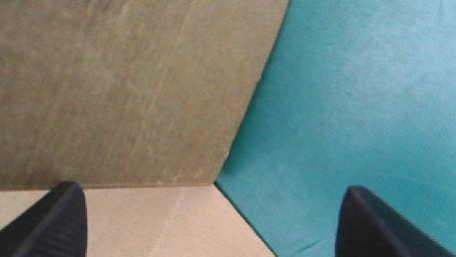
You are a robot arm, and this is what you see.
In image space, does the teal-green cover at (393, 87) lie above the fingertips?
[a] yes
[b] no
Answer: [a]
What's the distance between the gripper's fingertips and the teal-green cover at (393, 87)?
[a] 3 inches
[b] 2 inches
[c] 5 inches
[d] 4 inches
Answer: [c]
